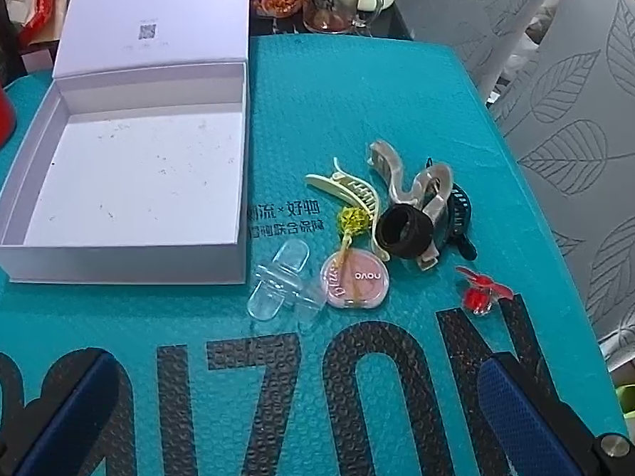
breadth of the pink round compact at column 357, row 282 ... 5.4 cm.
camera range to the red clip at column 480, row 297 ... 32.8 cm.
